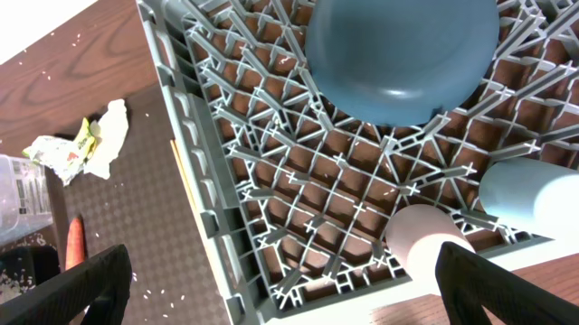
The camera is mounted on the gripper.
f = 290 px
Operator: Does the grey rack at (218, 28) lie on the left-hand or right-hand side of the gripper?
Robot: left
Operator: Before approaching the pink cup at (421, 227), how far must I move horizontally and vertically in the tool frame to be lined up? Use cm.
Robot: right 12.6 cm, down 10.1 cm
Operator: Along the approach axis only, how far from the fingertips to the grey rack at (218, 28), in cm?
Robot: 40.3 cm
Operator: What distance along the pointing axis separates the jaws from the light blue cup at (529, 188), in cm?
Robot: 14.4 cm
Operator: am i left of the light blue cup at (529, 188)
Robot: yes
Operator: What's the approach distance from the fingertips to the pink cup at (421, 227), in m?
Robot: 0.155 m
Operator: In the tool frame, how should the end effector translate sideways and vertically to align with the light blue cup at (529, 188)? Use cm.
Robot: right 20.5 cm, down 5.2 cm
